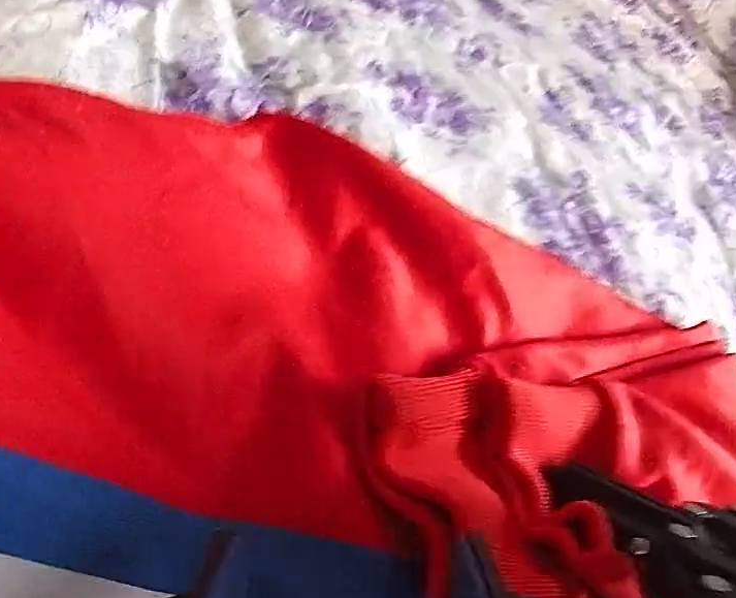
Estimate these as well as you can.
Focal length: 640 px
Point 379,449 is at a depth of 15.8 cm.
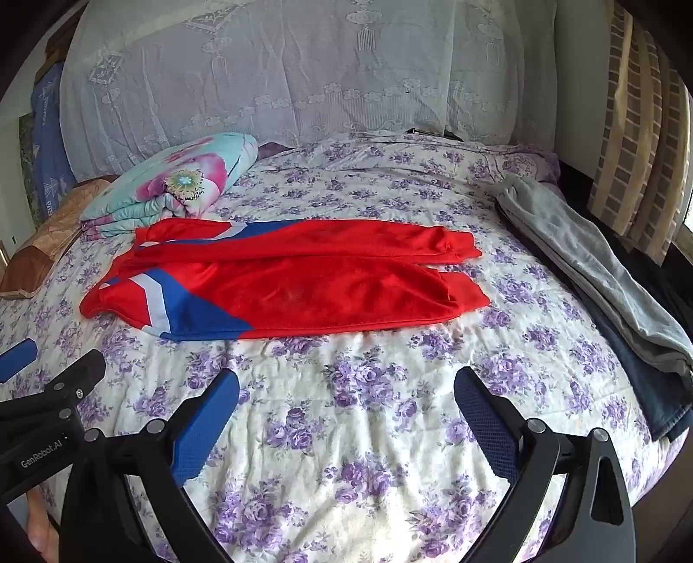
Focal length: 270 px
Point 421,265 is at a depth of 39.2 cm.
